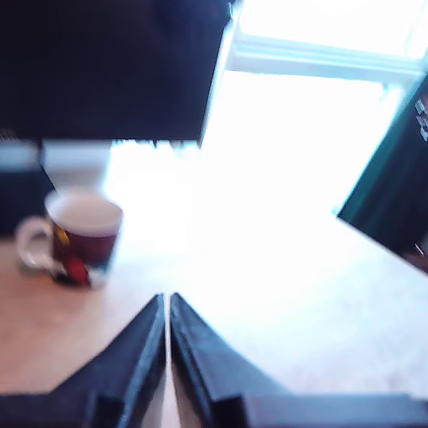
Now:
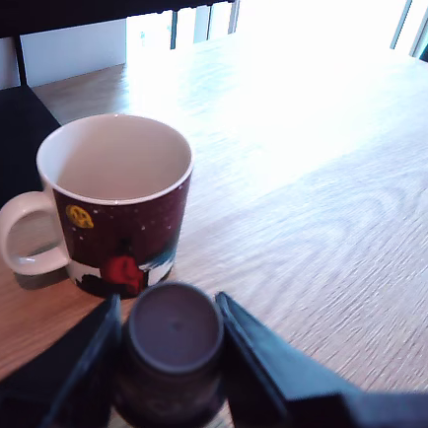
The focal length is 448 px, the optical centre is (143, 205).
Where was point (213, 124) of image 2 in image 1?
[155, 217]
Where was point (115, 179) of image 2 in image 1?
[85, 231]
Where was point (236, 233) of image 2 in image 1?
[147, 275]
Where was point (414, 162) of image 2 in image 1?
[268, 262]
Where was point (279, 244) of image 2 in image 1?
[169, 285]
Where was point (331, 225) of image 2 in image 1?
[202, 283]
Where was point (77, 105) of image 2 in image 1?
[74, 188]
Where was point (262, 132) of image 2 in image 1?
[184, 227]
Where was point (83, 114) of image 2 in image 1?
[76, 194]
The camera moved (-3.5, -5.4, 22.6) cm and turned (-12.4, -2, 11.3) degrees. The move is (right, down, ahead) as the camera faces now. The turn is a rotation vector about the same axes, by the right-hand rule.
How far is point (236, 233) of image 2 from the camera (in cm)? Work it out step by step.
Same point in image 1: (147, 275)
Lens distortion: small
With the camera's turn undone = (147, 275) rotated by (12.4, 2, -11.3) degrees = (167, 174)
Shift in x = 167 - 236 = -69 px
Pixels from centre = 167 - 143 = 24 px
Depth = (focal length * move right - pixels from centre * move ahead) / shift = (448 * (-3.5) - 24 * 22.6) / (-69) = (-1568 - 542.4) / (-69) = -2110.4 / (-69) = 30.6 cm
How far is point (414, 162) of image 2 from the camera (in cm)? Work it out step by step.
Same point in image 1: (268, 262)
Lens distortion: small
With the camera's turn undone = (268, 262) rotated by (12.4, 2, -11.3) degrees = (285, 138)
Shift in x = 285 - 414 = -129 px
Pixels from centre = 285 - 143 = 142 px
Depth = (focal length * move right - pixels from centre * move ahead) / shift = (448 * (-3.5) - 142 * 22.6) / (-129) = (-1568 - 3209.2) / (-129) = -4777.2 / (-129) = 37.0 cm
